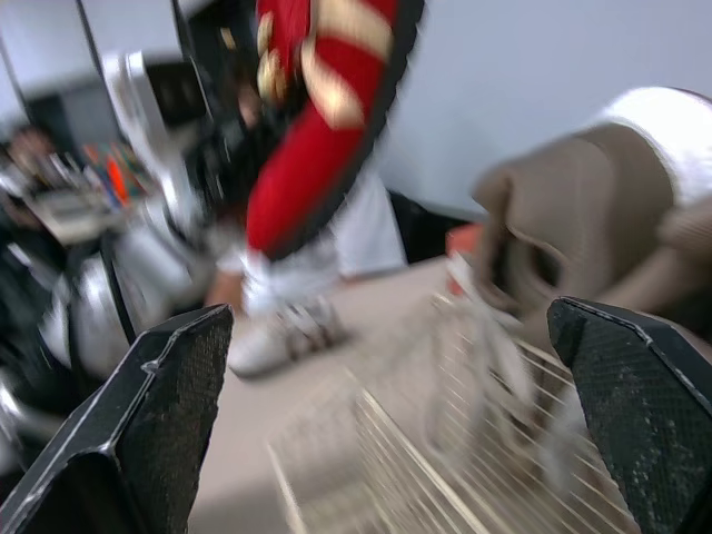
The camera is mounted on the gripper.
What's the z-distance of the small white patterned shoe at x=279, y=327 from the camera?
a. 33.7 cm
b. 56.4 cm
b
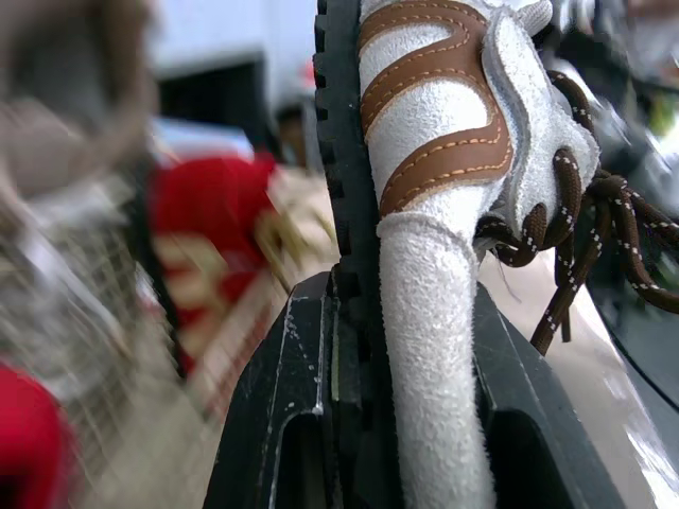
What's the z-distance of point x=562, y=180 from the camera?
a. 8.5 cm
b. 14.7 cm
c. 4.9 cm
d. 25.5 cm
a
